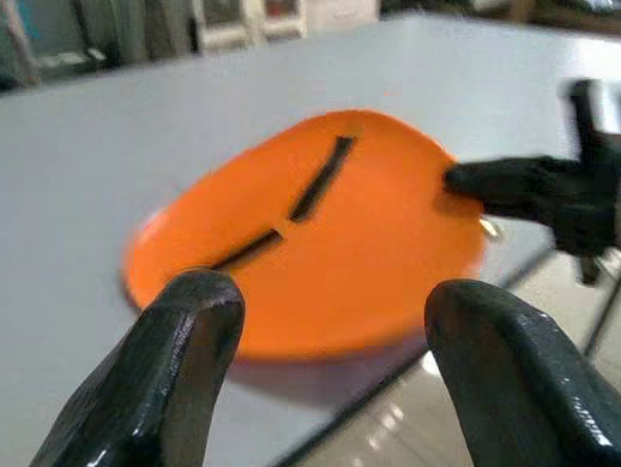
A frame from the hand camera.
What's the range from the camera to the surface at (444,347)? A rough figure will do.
4 inches.

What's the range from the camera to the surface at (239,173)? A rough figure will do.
15 inches.

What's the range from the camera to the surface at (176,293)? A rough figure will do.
3 inches.

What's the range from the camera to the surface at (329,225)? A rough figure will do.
12 inches.

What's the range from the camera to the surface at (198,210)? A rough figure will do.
14 inches.

